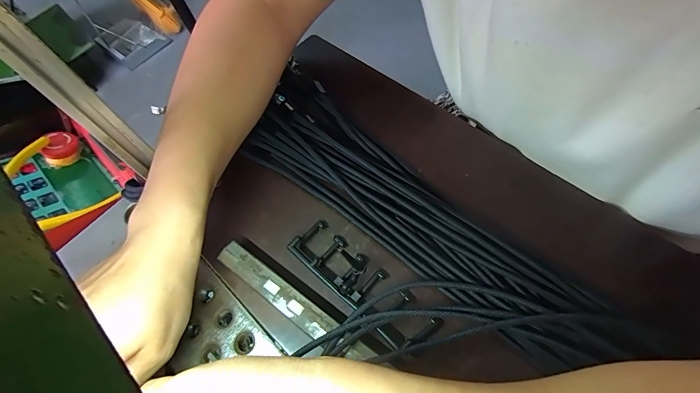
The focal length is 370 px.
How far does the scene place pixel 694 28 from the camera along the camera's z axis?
0.157 meters

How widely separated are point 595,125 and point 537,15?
2.90 inches

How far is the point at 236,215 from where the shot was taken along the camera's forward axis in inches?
11.78

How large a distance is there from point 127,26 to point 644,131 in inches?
90.44

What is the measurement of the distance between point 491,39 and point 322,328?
0.208m

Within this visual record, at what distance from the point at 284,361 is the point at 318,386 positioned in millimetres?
21

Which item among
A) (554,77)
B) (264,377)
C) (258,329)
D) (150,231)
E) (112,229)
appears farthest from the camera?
(112,229)

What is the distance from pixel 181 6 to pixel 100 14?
136.6cm

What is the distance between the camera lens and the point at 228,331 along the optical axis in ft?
0.857

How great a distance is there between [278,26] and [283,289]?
7.95 inches

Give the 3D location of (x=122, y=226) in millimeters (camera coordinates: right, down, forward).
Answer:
(-193, 26, 317)

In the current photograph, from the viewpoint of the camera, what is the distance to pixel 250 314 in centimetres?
26.5

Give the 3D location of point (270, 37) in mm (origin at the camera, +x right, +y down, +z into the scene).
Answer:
(-62, -124, 292)

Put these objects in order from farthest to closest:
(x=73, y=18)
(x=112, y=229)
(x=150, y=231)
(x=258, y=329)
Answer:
(x=73, y=18), (x=112, y=229), (x=258, y=329), (x=150, y=231)

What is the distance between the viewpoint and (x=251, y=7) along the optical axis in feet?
0.928

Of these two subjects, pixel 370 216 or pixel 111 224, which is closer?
pixel 370 216

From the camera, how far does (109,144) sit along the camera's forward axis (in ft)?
0.830

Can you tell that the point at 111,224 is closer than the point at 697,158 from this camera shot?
No

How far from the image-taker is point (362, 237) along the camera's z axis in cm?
28.0

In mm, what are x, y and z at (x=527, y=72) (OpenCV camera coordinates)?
(103, -72, 216)

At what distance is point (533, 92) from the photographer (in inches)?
8.74

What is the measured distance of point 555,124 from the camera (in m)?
0.229

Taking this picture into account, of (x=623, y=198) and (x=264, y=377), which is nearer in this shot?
(x=264, y=377)
